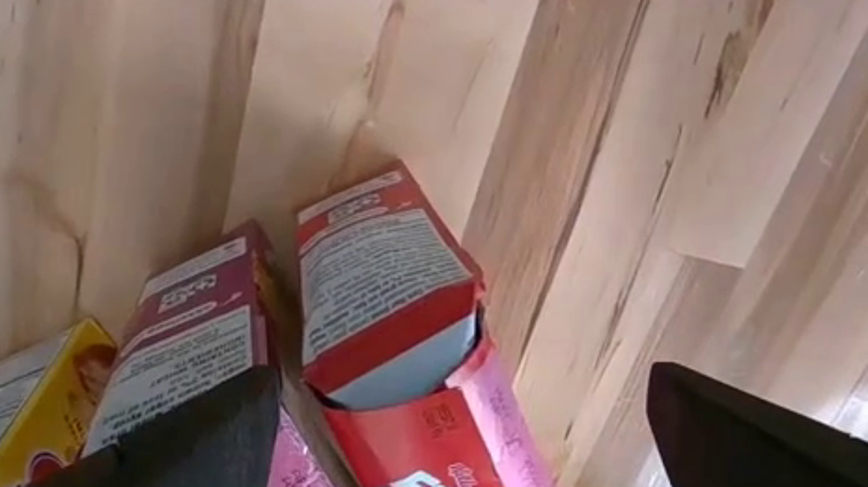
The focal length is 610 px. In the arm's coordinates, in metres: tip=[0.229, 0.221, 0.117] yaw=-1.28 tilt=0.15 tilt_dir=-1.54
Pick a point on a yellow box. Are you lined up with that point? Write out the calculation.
Yellow box: pixel (0, 422)
Spot straight below the gripper: (469, 375)
Error right in the image ≈ -0.119 m
Error up in the image ≈ -0.043 m
Image right, in the arm's axes = (cos(yaw), sin(yaw)) = (cos(-1.28), sin(-1.28)) = (0.287, -0.958)
Image up, in the arm's axes = (-sin(yaw), cos(yaw)) = (0.958, 0.287)
Move = error right × image right + error up × image up = -0.119 × (0.287, -0.958) + (-0.043) × (0.958, 0.287) = (-0.075, 0.102) m
Goal = tip + move = (0.229, 0.221) + (-0.075, 0.102) = (0.154, 0.323) m
Distance to move = √((-0.075)² + 0.102²) = 0.127 m
Lined up (within 0.02 m)? 0.127 ≥ 0.02, so no
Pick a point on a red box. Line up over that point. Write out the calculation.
Red box: pixel (411, 396)
Spot straight below the gripper: (469, 375)
Error right in the image ≈ -0.011 m
Error up in the image ≈ -0.003 m
Image right, in the arm's axes = (cos(yaw), sin(yaw)) = (cos(-1.28), sin(-1.28)) = (0.287, -0.958)
Image up, in the arm's axes = (-sin(yaw), cos(yaw)) = (0.958, 0.287)
Move = error right × image right + error up × image up = -0.011 × (0.287, -0.958) + (-0.003) × (0.958, 0.287) = (-0.006, 0.010) m
Goal = tip + move = (0.229, 0.221) + (-0.006, 0.010) = (0.223, 0.231) m
Distance to move = √((-0.006)² + 0.010²) = 0.012 m
Already lined up (within 0.02 m)? 0.012 < 0.02, so yes
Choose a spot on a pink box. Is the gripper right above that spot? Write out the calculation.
Pink box: pixel (208, 351)
Spot straight below the gripper: (469, 375)
Error right in the image ≈ -0.054 m
Error up in the image ≈ -0.008 m (as if seen from straight overhead; perspective puts the point's pixel above the landing spot)
Image right, in the arm's axes = (cos(yaw), sin(yaw)) = (cos(-1.28), sin(-1.28)) = (0.287, -0.958)
Image up, in the arm's axes = (-sin(yaw), cos(yaw)) = (0.958, 0.287)
Move = error right × image right + error up × image up = -0.054 × (0.287, -0.958) + (-0.008) × (0.958, 0.287) = (-0.023, 0.049) m
Goal = tip + move = (0.229, 0.221) + (-0.023, 0.049) = (0.206, 0.270) m
Distance to move = √((-0.023)² + 0.049²) = 0.054 m
Lined up (within 0.02 m)? 0.054 ≥ 0.02, so no
